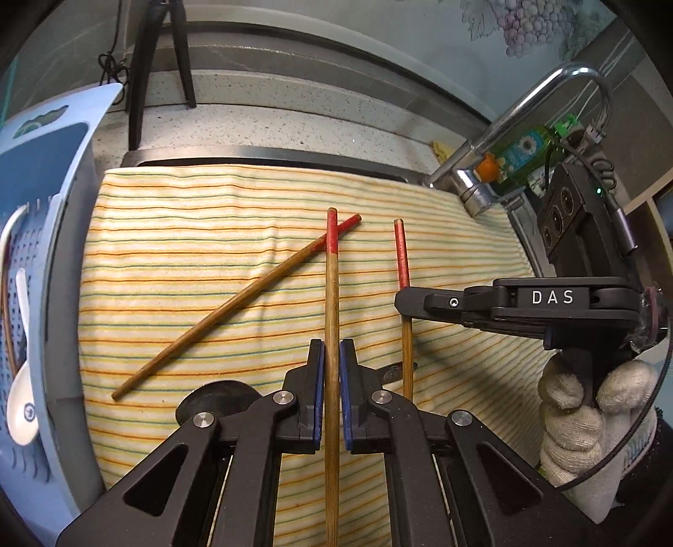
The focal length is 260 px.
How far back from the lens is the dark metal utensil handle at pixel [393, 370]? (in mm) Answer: About 174 millimetres.
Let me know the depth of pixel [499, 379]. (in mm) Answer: About 211 millimetres.
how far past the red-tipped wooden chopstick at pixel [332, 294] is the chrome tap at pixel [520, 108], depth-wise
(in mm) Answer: About 53 millimetres.
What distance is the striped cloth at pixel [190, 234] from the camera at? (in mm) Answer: About 151 millimetres.
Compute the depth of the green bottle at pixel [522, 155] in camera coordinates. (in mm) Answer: About 392 millimetres.
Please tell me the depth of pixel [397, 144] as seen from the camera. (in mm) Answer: About 374 millimetres.
